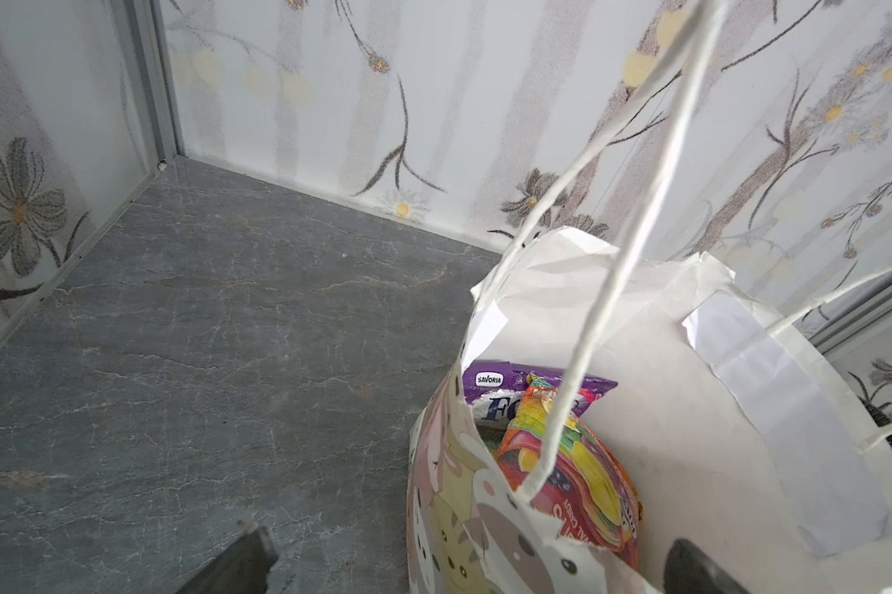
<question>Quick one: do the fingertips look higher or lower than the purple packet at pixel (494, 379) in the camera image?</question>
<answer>lower</answer>
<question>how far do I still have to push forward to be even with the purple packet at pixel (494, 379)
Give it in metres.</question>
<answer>0.175</answer>
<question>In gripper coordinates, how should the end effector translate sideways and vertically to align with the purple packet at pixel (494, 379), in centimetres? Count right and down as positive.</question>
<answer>(2.4, 7.0)</answer>
